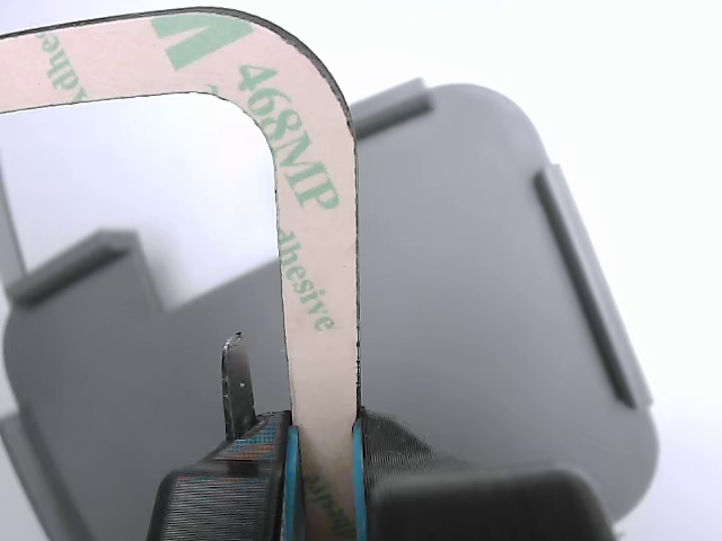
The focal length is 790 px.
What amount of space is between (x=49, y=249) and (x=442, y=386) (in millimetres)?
208

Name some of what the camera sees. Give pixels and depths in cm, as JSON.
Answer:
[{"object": "gray box", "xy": [474, 293], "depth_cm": 27.2}]

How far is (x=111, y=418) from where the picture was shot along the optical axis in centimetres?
31.1

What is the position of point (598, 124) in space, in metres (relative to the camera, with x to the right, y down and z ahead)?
(0.095, -0.069, 0.310)

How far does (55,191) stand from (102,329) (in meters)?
0.089

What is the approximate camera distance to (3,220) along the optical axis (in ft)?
1.167

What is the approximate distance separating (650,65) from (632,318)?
11.0cm

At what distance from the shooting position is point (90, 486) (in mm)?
316

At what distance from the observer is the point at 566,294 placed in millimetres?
261

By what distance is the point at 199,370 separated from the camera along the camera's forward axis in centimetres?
30.2

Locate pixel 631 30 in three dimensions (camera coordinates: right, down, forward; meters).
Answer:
(0.113, -0.113, 0.306)

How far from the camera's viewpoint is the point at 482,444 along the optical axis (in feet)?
0.910

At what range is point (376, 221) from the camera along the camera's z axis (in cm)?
27.6

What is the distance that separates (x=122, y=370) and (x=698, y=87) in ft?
0.905

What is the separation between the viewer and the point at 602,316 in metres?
0.248
